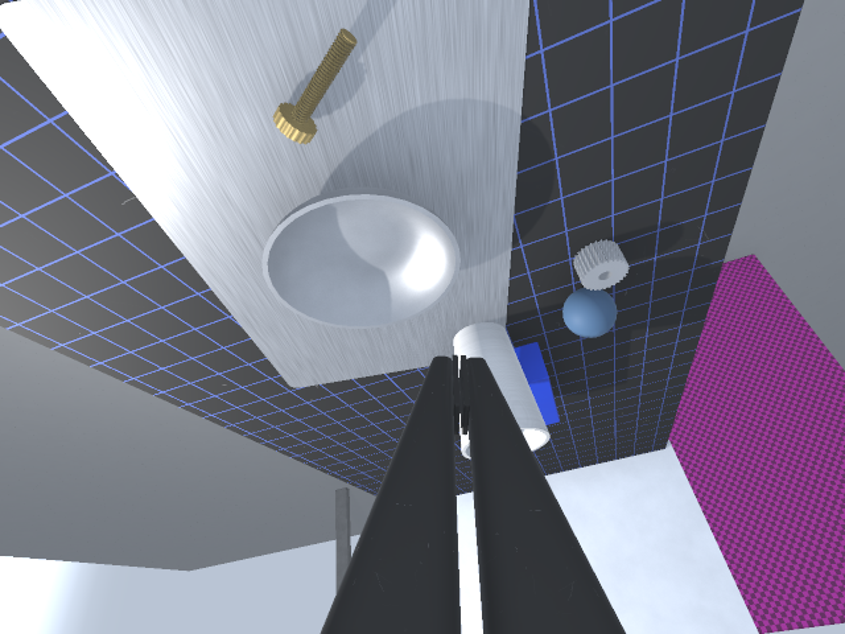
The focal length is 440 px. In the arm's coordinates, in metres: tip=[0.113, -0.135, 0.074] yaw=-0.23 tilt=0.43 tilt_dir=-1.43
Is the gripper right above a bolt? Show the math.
Bolt: pixel (300, 114)
Spot straight below the gripper: (415, 153)
Error right in the picture ≈ -0.054 m
Error up in the picture ≈ 0.033 m
Picture right, in the arm's axes = (cos(yaw), sin(yaw)) = (cos(-0.23), sin(-0.23)) = (0.974, -0.228)
Picture up, in the arm's axes = (-sin(yaw), cos(yaw)) = (0.228, 0.974)
Move = error right · picture right + error up · picture up = -0.054 · (0.974, -0.228) + 0.033 · (0.228, 0.974) = (-0.045, 0.044) m
New position = tip + move = (0.113, -0.135) + (-0.045, 0.044) = (0.068, -0.091) m
Distance to move = √((-0.045)² + 0.044²) = 0.063 m
Lined up (within 0.02 m)? 0.063 ≥ 0.02, so no
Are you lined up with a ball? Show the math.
Ball: pixel (589, 312)
Spot straight below the gripper: (415, 153)
Error right in the picture ≈ 0.125 m
Error up in the picture ≈ -0.124 m
Picture right, in the arm's axes = (cos(yaw), sin(yaw)) = (cos(-0.23), sin(-0.23)) = (0.974, -0.228)
Picture up, in the arm's axes = (-sin(yaw), cos(yaw)) = (0.228, 0.974)
Move = error right · picture right + error up · picture up = 0.125 · (0.974, -0.228) + (-0.124) · (0.228, 0.974) = (0.093, -0.149) m
New position = tip + move = (0.113, -0.135) + (0.093, -0.149) = (0.206, -0.284) m
Distance to move = √(0.093² + (-0.149)²) = 0.176 m
Lined up (within 0.02 m)? 0.176 ≥ 0.02, so no
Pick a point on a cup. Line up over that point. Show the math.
Cup: pixel (507, 377)
Spot straight below the gripper: (415, 153)
Error right in the picture ≈ 0.062 m
Error up in the picture ≈ -0.161 m
Picture right, in the arm's axes = (cos(yaw), sin(yaw)) = (cos(-0.23), sin(-0.23)) = (0.974, -0.228)
Picture up, in the arm's axes = (-sin(yaw), cos(yaw)) = (0.228, 0.974)
Move = error right · picture right + error up · picture up = 0.062 · (0.974, -0.228) + (-0.161) · (0.228, 0.974) = (0.024, -0.171) m
New position = tip + move = (0.113, -0.135) + (0.024, -0.171) = (0.137, -0.306) m
Distance to move = √(0.024² + (-0.171)²) = 0.173 m
Already lined up (within 0.02 m)? 0.173 ≥ 0.02, so no
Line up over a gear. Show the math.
Gear: pixel (601, 264)
Spot straight below the gripper: (415, 153)
Error right in the picture ≈ 0.124 m
Error up in the picture ≈ -0.084 m
Picture right, in the arm's axes = (cos(yaw), sin(yaw)) = (cos(-0.23), sin(-0.23)) = (0.974, -0.228)
Picture up, in the arm's axes = (-sin(yaw), cos(yaw)) = (0.228, 0.974)
Move = error right · picture right + error up · picture up = 0.124 · (0.974, -0.228) + (-0.084) · (0.228, 0.974) = (0.102, -0.110) m
New position = tip + move = (0.113, -0.135) + (0.102, -0.110) = (0.215, -0.245) m
Distance to move = √(0.102² + (-0.110)²) = 0.150 m
Already lined up (within 0.02 m)? 0.150 ≥ 0.02, so no
